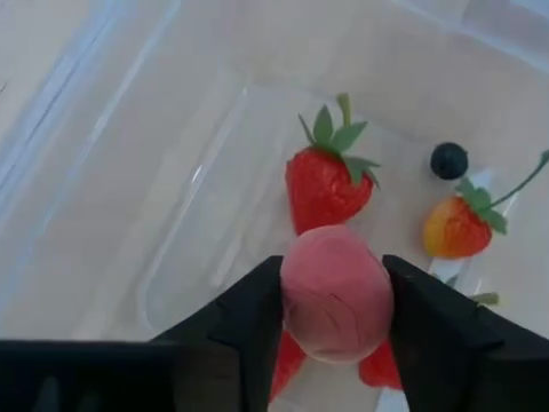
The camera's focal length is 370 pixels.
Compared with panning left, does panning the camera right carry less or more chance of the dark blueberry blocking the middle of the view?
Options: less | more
more

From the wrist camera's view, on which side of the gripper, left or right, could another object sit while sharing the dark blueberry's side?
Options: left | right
right

